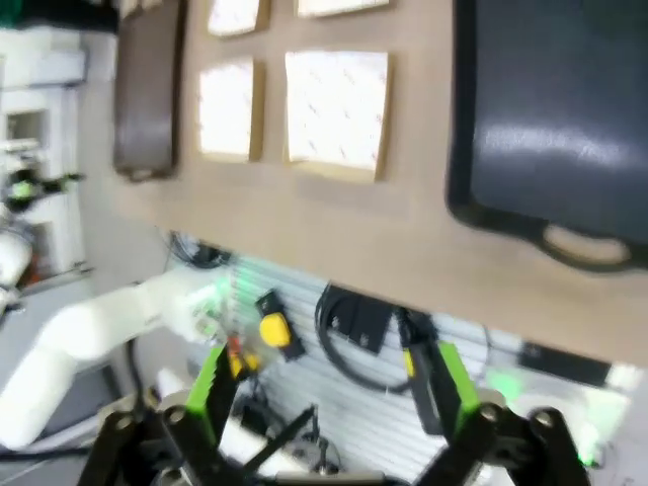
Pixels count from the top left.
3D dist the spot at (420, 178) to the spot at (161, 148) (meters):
0.51
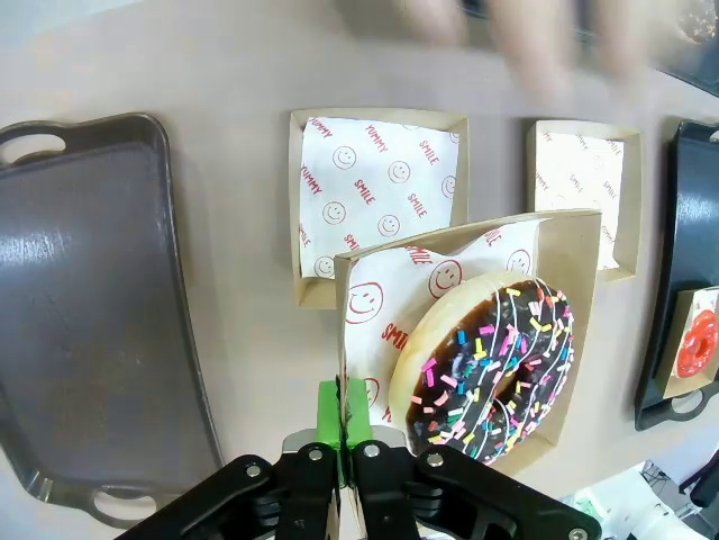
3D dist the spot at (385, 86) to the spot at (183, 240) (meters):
0.21
